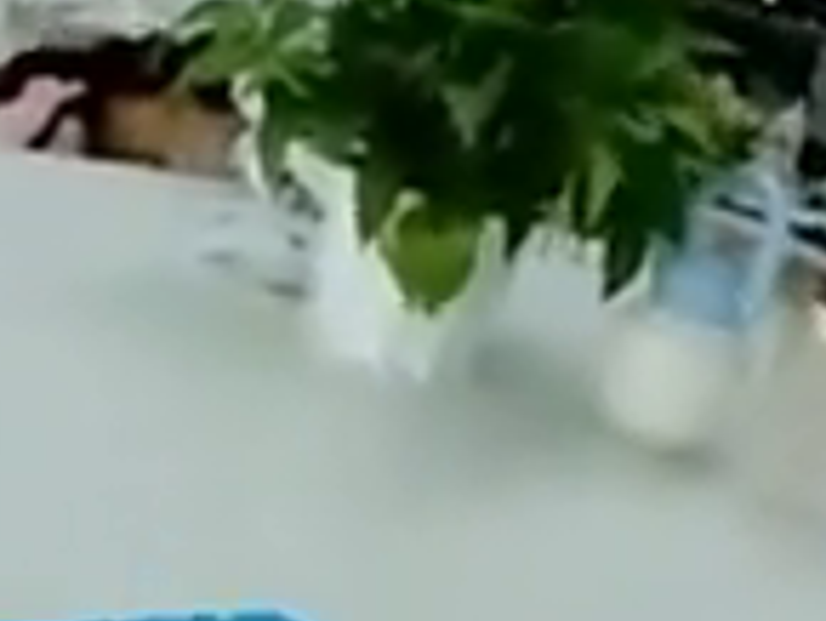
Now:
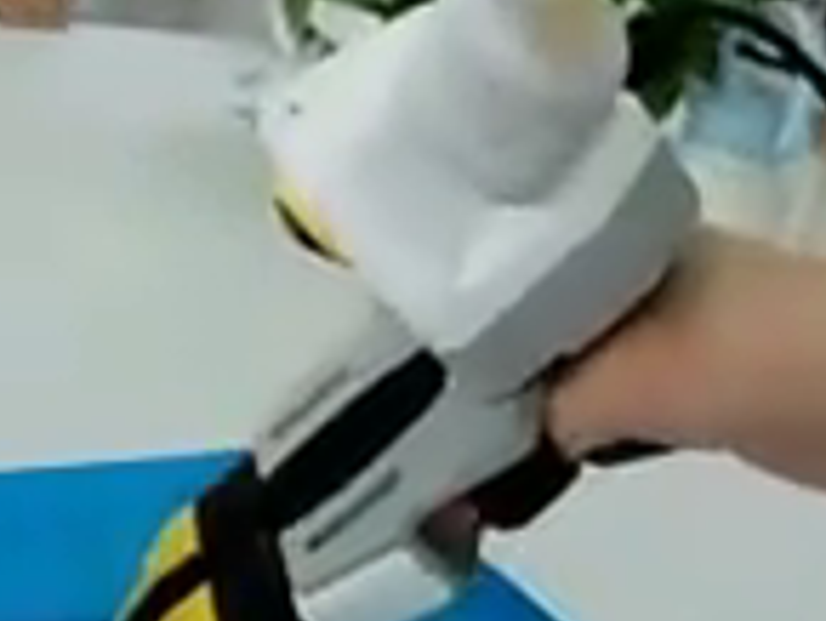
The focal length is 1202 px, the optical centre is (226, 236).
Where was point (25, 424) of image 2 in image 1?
out of view
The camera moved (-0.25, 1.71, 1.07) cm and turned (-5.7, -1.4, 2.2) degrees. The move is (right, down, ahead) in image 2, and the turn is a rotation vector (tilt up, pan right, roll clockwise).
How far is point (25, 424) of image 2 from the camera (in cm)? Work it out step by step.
In image 1: out of view, so can't triangulate
Estimated depth ≈ 44.2 cm
